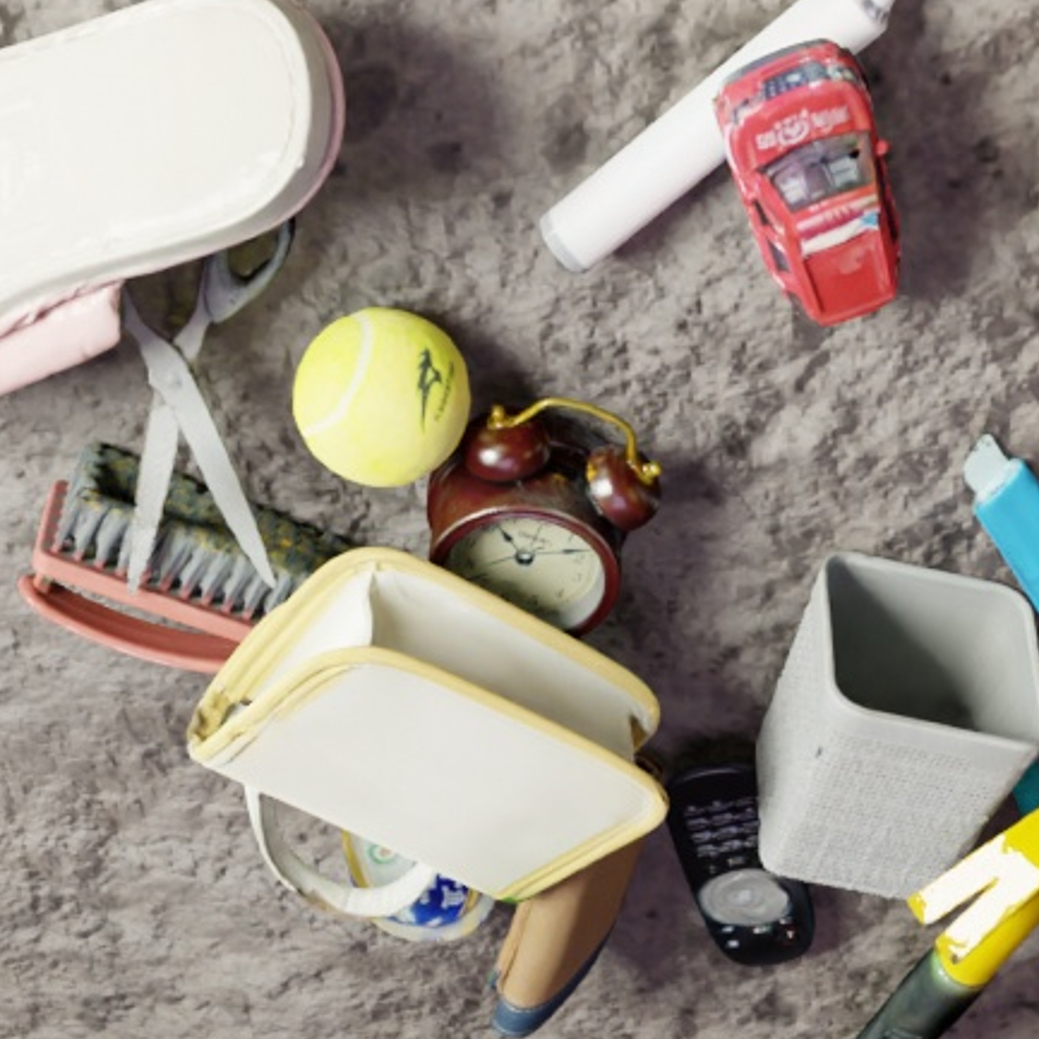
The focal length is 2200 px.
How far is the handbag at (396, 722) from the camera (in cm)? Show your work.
Edges: (247, 634), (648, 835)
Real span across the view ≈ 17.7 cm
Apparent span = √((648 − 247)² + (835 − 634)²) = 449 px
Depth = focal length × real span ÷ apparent span = 2200 × 17.7 ÷ 449 = 86.7 cm
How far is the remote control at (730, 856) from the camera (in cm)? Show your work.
Edges: (698, 766), (780, 962)
Real span across the view ≈ 9.6 cm
Apparent span = √((780 − 698)² + (962 − 766)²) = 212 px
Depth = focal length × real span ÷ apparent span = 2200 × 9.6 ÷ 212 = 99.6 cm
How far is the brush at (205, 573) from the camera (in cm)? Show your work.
Edges: (50, 488), (295, 590)
Real span across the view ≈ 10.6 cm
Apparent span = √((295 − 50)² + (590 − 488)²) = 265 px
Depth = focal length × real span ÷ apparent span = 2200 × 10.6 ÷ 265 = 88.0 cm
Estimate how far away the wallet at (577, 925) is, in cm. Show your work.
Edges: (622, 847), (526, 1036)
Real span across the view ≈ 9.3 cm
Apparent span = √((622 − 526)² + (1036 − 847)²) = 212 px
Depth = focal length × real span ÷ apparent span = 2200 × 9.3 ÷ 212 = 96.5 cm
